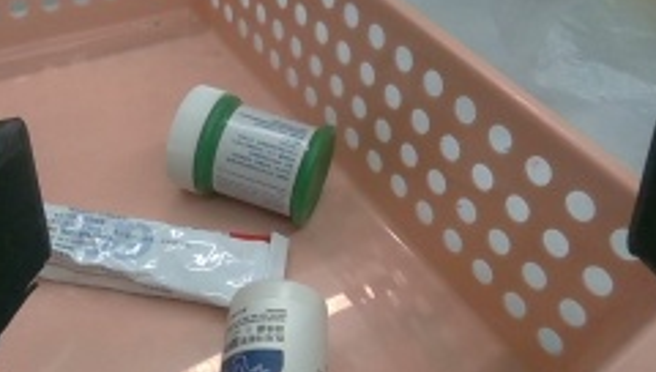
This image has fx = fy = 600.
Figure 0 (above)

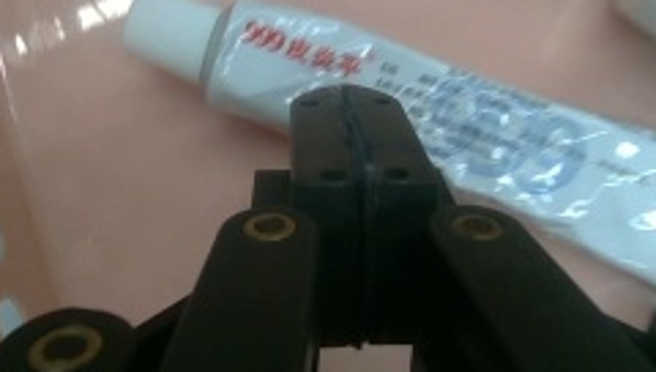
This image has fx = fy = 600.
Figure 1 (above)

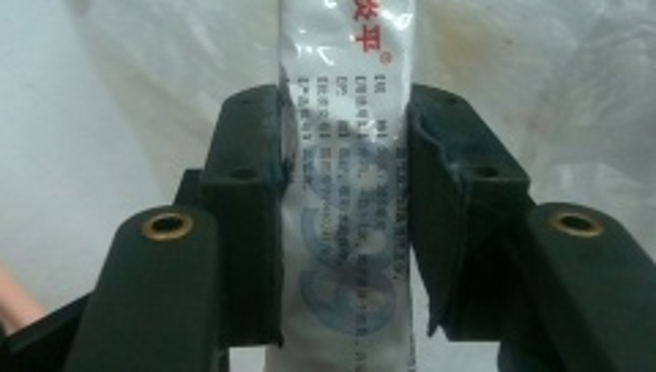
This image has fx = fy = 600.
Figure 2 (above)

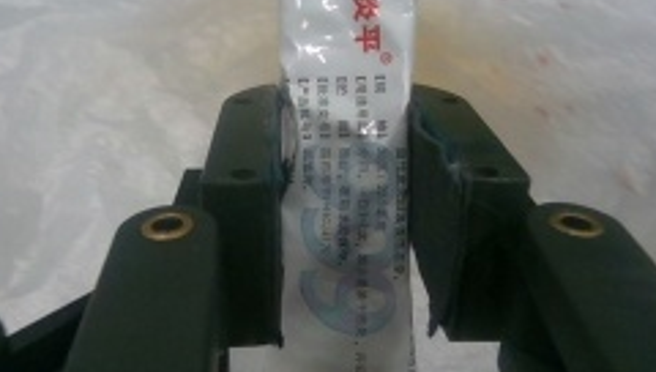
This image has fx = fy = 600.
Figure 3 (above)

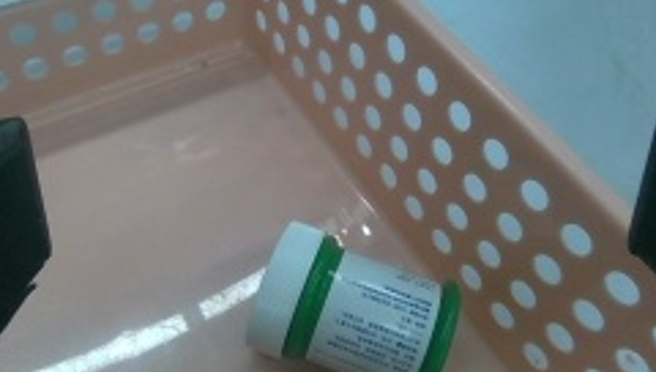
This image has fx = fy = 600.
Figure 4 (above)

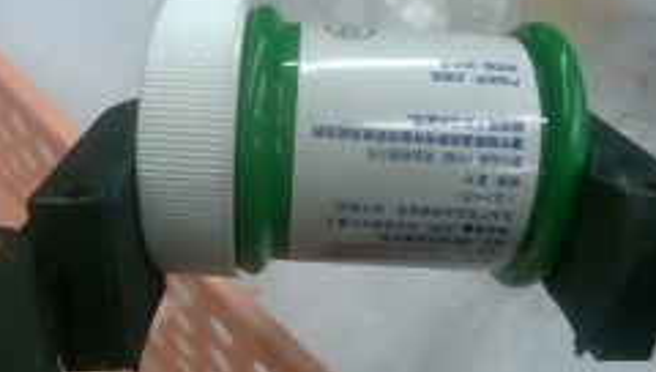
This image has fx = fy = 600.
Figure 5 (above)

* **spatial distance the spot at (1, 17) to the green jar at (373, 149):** 294 mm
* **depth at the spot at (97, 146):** 73 mm
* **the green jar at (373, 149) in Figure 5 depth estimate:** 69 mm
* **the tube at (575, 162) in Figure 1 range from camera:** 113 mm
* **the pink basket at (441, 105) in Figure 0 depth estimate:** 193 mm
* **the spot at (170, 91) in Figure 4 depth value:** 245 mm
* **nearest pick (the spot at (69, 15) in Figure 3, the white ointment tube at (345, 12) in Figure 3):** the white ointment tube at (345, 12) in Figure 3
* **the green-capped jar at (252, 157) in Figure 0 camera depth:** 209 mm
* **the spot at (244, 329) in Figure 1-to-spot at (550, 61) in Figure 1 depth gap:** 67 mm
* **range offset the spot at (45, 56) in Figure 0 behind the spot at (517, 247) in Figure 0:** 100 mm
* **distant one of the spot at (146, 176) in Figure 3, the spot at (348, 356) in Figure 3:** the spot at (146, 176) in Figure 3
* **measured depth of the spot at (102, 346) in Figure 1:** 60 mm
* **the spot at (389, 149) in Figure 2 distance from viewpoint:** 100 mm
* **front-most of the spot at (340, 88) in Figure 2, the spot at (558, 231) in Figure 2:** the spot at (558, 231) in Figure 2
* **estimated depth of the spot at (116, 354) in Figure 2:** 57 mm
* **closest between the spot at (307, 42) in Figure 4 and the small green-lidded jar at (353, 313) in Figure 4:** the small green-lidded jar at (353, 313) in Figure 4
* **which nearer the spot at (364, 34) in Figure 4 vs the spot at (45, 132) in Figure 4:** the spot at (364, 34) in Figure 4
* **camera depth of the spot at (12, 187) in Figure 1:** 119 mm
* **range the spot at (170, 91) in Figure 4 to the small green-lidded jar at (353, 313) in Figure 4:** 132 mm
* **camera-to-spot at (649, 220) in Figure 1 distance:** 117 mm
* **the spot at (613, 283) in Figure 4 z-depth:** 145 mm
